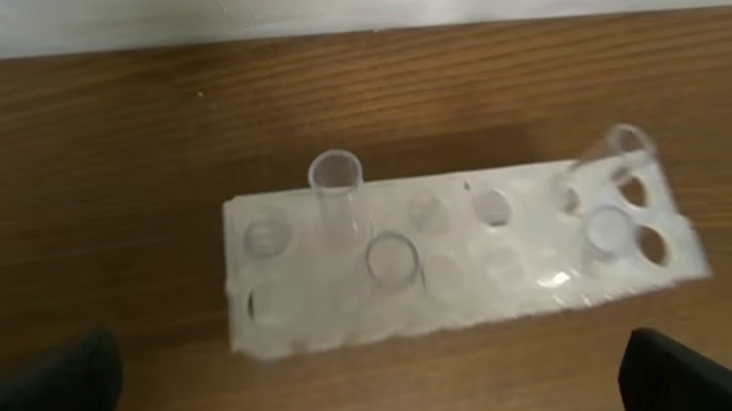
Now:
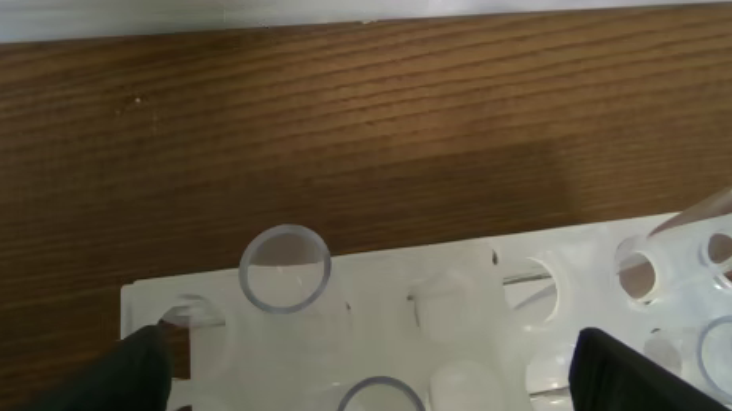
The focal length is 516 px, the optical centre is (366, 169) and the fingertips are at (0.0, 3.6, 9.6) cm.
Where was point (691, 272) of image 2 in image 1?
[600, 193]
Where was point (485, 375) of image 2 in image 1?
[459, 261]
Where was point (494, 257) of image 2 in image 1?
[466, 185]
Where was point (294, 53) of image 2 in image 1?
[319, 56]
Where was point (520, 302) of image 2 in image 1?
[483, 218]
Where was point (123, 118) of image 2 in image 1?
[189, 107]
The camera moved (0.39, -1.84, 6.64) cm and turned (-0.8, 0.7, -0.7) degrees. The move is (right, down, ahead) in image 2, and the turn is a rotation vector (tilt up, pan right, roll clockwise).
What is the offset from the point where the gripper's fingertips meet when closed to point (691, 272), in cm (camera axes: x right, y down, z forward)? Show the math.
Same point in image 1: (600, 193)
Lens distortion: small
Corrected for the turn = (600, 193) rotated by (0.8, -0.7, 0.7) degrees = (592, 188)
Shift in x = 592 - 691 = -99 px
Pixels from centre = 592 - 366 = 226 px
Depth = (focal length × move right - pixels from centre × move ahead) / shift = (516 × 0.39 - 226 × 6.64) / (-99) = (201.24 - 1500.64) / (-99) = -1299.4 / (-99) = 13.1 cm
Right of the camera = (x - centre x) × depth / focal length = (691 - 366) × 13.1 / 516 = 8.3 cm
Down from the camera = (y - centre y) × depth / focal length = (272 - 169) × 13.1 / 516 = 2.6 cm
Offset = (right, down, depth) - fingertips = (8.3, 2.6, 13.1) - (0.0, 3.6, 9.6) = (8.3, -1.0, 3.5) cm
Would the fingertips close on that exact spot? no
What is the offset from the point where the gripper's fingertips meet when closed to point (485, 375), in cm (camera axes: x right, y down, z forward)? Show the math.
Same point in image 1: (459, 261)
Lens distortion: small
Corrected for the turn = (459, 261) rotated by (0.8, -0.7, 0.7) degrees = (451, 254)
Shift in y = 254 - 375 = -121 px
Pixels from centre = 254 - 169 = 85 px
Depth = (focal length × move down - pixels from centre × move ahead) / shift = (516 × (-1.84) - 85 × 6.64) / (-121) = (-949.44 - 564.4) / (-121) = -1513.84 / (-121) = 12.5 cm
Right of the camera = (x - centre x) × depth / focal length = (485 - 366) × 12.5 / 516 = 2.9 cm
Down from the camera = (y - centre y) × depth / focal length = (375 - 169) × 12.5 / 516 = 5.0 cm
Offset = (right, down, depth) - fingertips = (2.9, 5.0, 12.5) - (0.0, 3.6, 9.6) = (2.9, 1.4, 2.9) cm
Would the fingertips close on that exact spot? no
